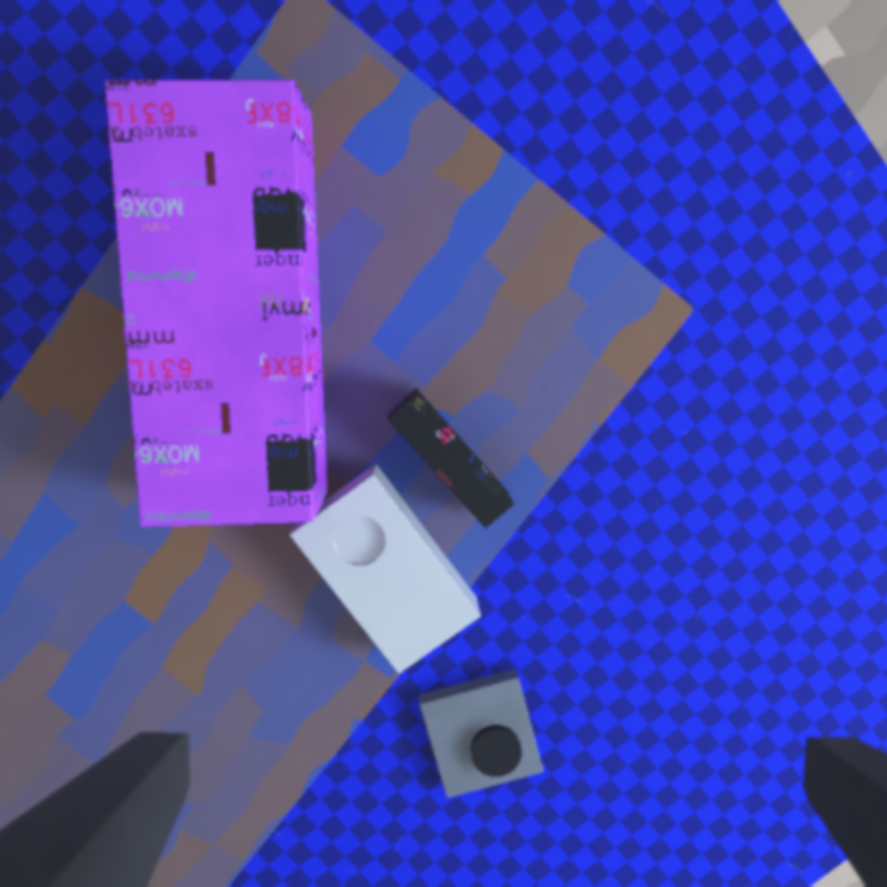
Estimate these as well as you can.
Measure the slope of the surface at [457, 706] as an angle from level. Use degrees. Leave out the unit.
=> 1
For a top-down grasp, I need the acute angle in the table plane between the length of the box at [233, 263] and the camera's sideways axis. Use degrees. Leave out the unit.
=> 89
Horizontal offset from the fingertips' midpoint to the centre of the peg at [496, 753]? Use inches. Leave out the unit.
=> 7.9
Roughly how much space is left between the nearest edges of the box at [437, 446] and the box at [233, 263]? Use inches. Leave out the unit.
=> 1.4
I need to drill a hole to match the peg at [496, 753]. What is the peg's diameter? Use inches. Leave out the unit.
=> 1.2
